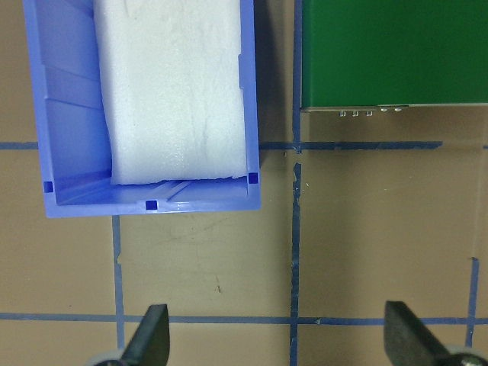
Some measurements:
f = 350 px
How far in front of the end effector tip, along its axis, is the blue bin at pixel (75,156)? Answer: approx. 20.6 centimetres
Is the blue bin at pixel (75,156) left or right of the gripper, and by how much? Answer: left: 18.8 centimetres
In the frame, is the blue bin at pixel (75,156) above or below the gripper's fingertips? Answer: above
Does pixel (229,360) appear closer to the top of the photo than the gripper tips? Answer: no
